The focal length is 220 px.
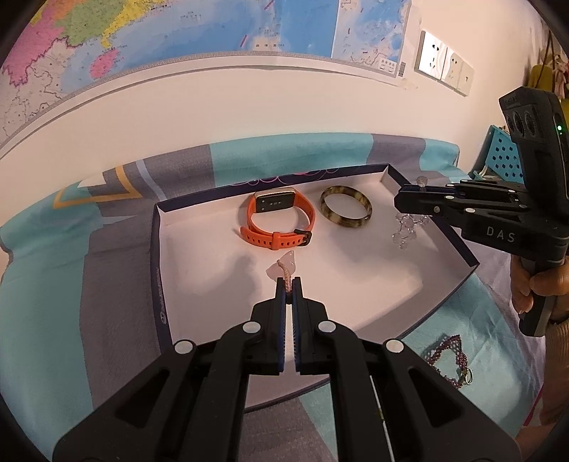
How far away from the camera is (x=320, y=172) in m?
0.240

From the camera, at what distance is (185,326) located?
0.139 m

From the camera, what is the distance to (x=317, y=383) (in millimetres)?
101

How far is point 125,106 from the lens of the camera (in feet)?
0.541

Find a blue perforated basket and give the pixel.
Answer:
(501, 156)

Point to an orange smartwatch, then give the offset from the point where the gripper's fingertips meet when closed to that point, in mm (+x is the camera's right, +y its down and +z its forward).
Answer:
(281,220), offset (-4, -43, 89)

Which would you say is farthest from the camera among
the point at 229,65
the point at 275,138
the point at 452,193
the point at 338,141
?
the point at 338,141

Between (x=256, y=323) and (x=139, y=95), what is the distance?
0.251 meters

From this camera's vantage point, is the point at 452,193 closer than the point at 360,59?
Yes

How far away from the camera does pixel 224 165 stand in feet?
0.820

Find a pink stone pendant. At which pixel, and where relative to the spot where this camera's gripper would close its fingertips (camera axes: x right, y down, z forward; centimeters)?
(285, 267), offset (0.0, -1.0, 0.8)

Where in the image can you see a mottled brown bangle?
[347,210]

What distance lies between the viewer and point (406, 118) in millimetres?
331

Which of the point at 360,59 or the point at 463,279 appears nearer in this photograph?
the point at 463,279

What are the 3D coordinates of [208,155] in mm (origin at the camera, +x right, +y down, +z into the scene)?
(-91, -87, 236)

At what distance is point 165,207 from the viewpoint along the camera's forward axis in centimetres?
18.7

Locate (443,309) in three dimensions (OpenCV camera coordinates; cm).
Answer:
(15.7, 8.1, 16.6)

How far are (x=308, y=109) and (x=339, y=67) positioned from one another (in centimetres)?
7.8

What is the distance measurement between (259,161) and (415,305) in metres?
0.239

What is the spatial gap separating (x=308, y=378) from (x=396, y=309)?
9.7 cm

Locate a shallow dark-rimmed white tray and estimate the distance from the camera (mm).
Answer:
(158, 249), 162 mm

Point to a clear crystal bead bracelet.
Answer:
(405, 229)

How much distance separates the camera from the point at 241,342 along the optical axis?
69 millimetres
